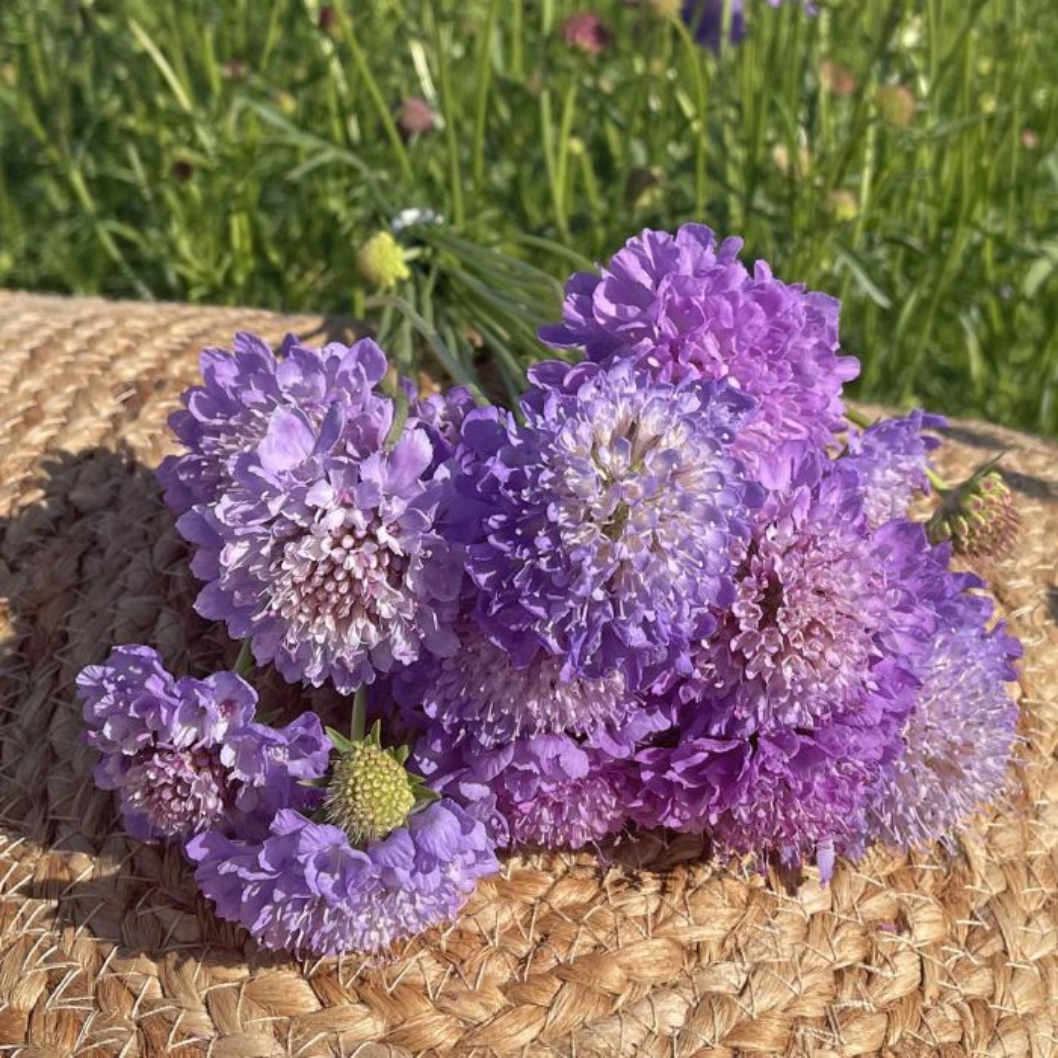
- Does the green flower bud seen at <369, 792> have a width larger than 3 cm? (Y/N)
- N.
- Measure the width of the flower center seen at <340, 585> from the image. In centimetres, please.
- 2.5 cm.
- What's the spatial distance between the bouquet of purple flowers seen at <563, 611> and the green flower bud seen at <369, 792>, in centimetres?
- 5.4 cm.
